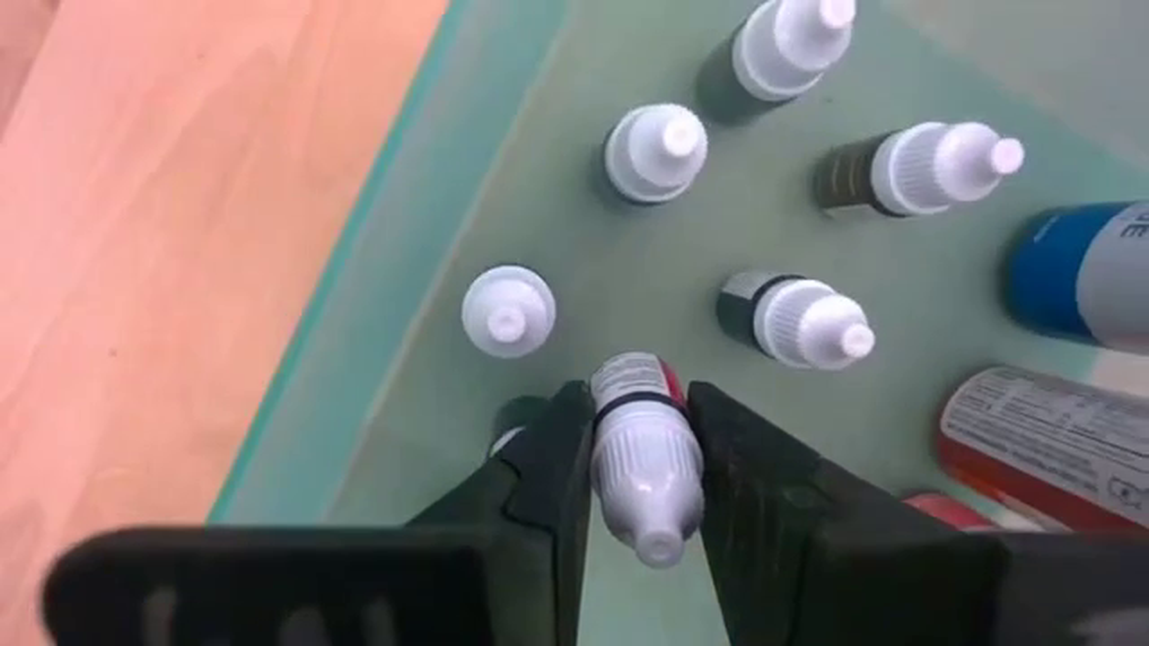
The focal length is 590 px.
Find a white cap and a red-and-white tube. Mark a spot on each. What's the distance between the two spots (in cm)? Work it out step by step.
White cap: pixel (641, 451), depth ≈ 8.4 cm
Red-and-white tube: pixel (1042, 431), depth ≈ 12.8 cm
Offset in the image plane ≈ 9.4 cm
Depth offset = 12.8 − 8.4 = 4.4 cm
Total distance = √(offset in the image plane² + depth offset²) = √(9.4² + 4.4²) = 10.4 cm
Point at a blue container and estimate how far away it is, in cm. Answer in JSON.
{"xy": [1078, 270], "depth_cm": 13.3}
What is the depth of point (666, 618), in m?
0.16
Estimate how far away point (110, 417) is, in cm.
13.8
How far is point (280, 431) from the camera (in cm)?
14.2
